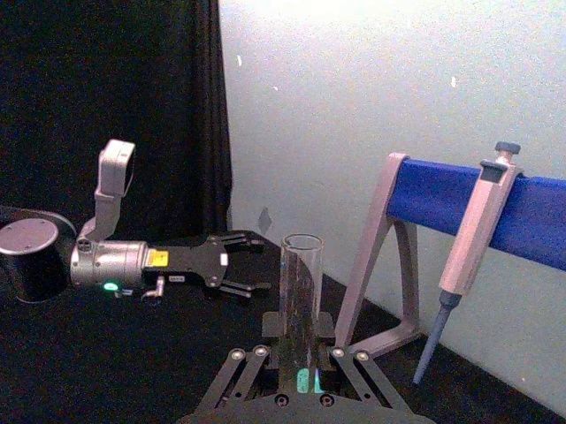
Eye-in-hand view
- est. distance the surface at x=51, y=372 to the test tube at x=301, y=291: 434 millimeters.
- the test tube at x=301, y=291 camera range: 137 millimeters.
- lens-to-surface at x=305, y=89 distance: 712 millimeters.
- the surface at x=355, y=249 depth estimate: 645 millimeters.
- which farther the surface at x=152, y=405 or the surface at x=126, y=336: The surface at x=126, y=336.
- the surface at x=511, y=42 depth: 387 millimeters.
